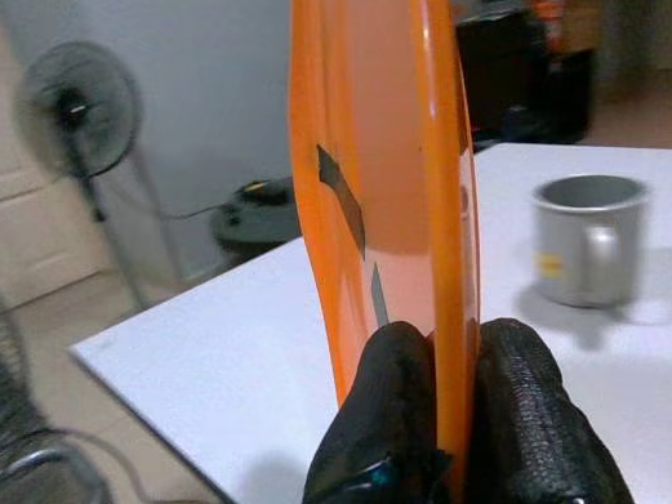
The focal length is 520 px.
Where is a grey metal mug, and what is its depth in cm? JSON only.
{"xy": [590, 239], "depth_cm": 35.0}
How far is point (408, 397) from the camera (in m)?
0.07
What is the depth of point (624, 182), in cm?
38.3
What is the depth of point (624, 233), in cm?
35.9
